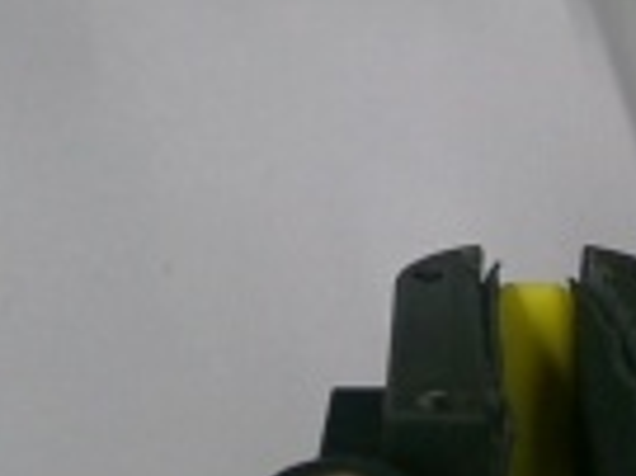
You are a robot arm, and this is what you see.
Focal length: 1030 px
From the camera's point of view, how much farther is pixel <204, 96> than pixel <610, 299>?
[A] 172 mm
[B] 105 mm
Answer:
[B]
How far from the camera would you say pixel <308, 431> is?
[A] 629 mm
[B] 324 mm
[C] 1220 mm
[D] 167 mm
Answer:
[D]
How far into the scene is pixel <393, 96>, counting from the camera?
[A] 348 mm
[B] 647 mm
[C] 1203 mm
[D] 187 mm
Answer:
[D]
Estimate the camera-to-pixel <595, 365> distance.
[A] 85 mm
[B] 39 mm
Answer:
[A]
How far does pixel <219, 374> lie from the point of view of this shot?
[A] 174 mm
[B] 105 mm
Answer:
[A]
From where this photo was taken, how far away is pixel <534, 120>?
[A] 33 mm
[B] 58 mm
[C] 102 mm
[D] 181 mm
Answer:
[D]
